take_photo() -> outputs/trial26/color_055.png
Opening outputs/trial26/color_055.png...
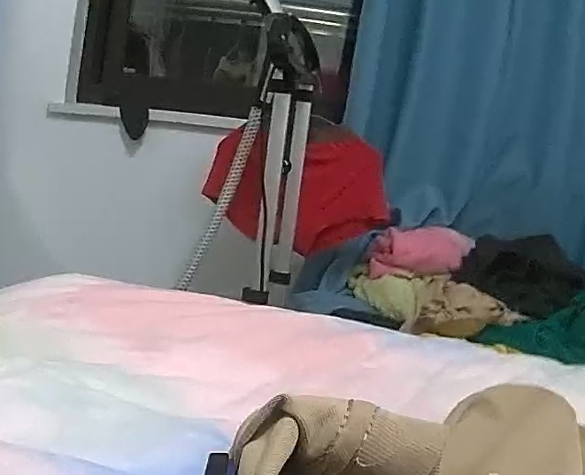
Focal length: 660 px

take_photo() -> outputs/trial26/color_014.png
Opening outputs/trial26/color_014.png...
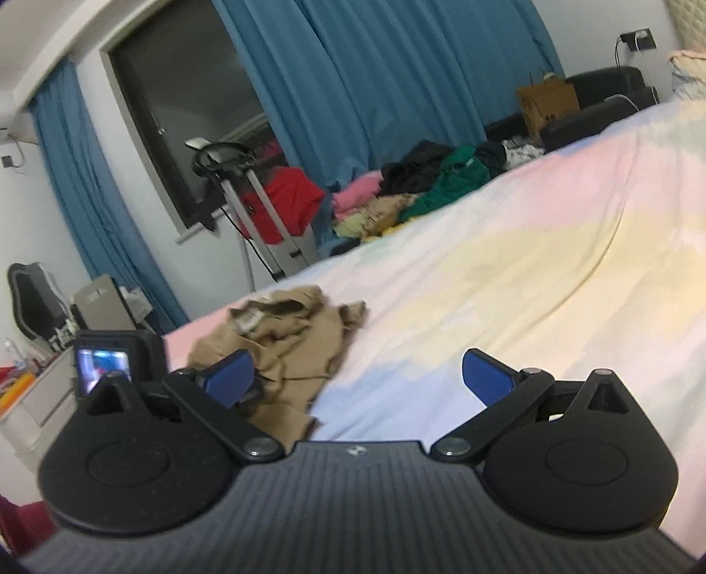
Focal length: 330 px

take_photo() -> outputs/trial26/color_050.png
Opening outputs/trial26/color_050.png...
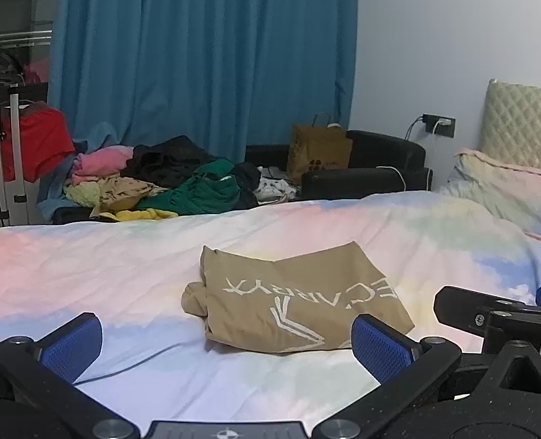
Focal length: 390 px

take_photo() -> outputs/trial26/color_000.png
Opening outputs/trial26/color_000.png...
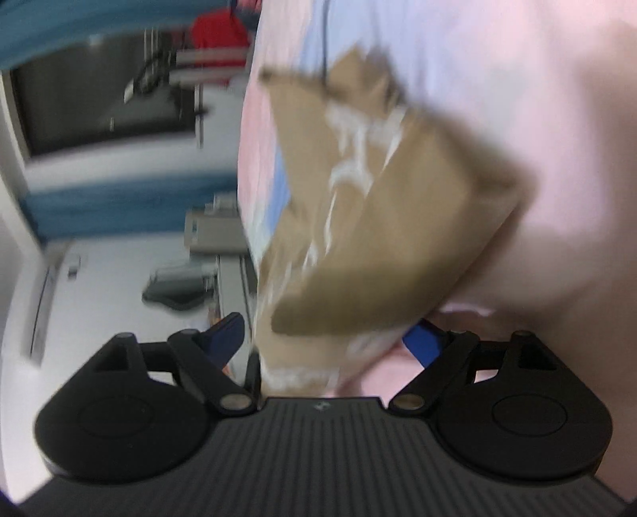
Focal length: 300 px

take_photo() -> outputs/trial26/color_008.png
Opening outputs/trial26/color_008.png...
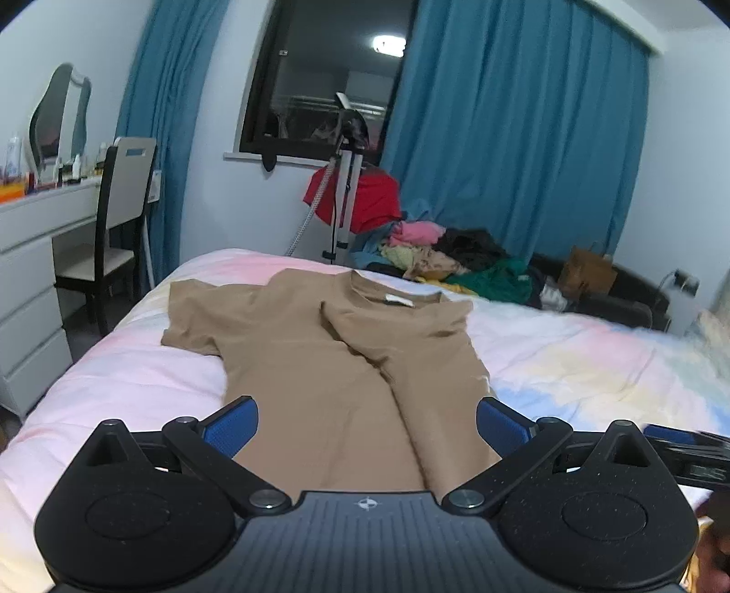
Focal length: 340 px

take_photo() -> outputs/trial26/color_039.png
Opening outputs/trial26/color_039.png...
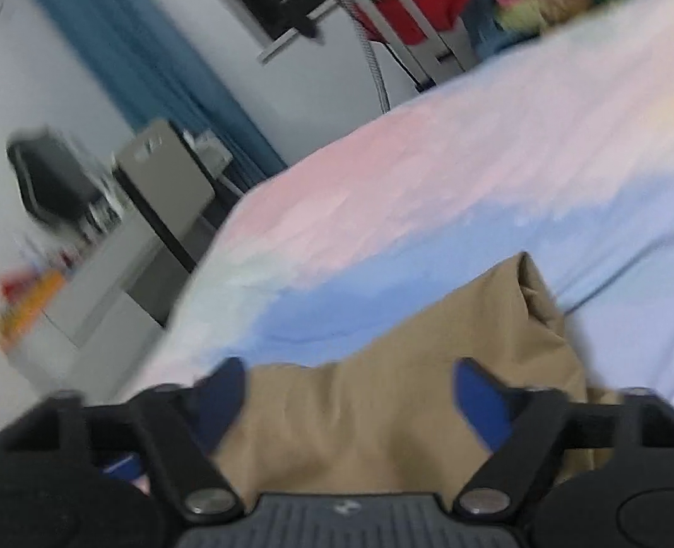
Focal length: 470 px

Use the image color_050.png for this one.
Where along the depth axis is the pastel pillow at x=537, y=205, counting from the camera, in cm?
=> 96
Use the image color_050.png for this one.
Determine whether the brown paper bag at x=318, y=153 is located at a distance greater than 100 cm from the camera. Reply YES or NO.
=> YES
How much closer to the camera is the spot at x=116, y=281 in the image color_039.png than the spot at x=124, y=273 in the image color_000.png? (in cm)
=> 44
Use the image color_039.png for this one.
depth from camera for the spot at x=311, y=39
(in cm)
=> 166
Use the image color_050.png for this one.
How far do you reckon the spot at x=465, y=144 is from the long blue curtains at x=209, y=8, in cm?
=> 133
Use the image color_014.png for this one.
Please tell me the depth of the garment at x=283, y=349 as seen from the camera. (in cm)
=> 36
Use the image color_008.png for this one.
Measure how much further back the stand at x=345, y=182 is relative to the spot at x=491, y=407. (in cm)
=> 101
